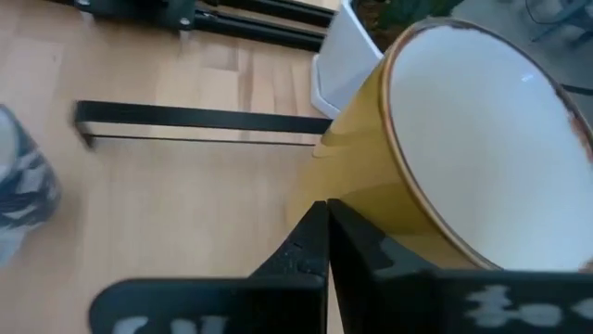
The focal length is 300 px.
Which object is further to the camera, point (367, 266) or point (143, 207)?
point (143, 207)

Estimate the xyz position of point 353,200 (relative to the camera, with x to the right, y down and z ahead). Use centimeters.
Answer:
(2.2, 1.3, 11.5)

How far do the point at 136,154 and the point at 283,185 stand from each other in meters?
0.15

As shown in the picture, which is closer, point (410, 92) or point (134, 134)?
point (410, 92)

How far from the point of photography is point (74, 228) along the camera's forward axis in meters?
0.26

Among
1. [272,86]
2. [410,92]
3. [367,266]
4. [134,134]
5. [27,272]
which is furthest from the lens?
[272,86]

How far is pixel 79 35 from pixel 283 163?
264 mm

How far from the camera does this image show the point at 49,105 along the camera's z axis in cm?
29.2

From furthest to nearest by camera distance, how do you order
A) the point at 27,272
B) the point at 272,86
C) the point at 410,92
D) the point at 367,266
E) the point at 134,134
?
the point at 272,86 > the point at 134,134 > the point at 27,272 > the point at 410,92 > the point at 367,266

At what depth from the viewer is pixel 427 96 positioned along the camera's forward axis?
0.11 metres

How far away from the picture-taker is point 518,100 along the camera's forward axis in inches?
5.05

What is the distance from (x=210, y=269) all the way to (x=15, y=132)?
0.598 ft

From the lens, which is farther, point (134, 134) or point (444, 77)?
point (134, 134)

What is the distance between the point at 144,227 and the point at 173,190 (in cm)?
4.4

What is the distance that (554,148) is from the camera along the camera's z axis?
0.414ft

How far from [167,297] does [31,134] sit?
0.34 metres

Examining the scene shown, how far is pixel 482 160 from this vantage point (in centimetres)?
12.0

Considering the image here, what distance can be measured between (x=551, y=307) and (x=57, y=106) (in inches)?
14.88

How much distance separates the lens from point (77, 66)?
0.31m

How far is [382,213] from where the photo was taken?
0.337 ft

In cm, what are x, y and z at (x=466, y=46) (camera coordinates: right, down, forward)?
(6.9, -4.8, 12.0)

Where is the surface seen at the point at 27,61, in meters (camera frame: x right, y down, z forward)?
(-0.270, -0.104, 0.299)

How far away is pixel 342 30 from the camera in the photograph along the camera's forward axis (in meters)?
0.30
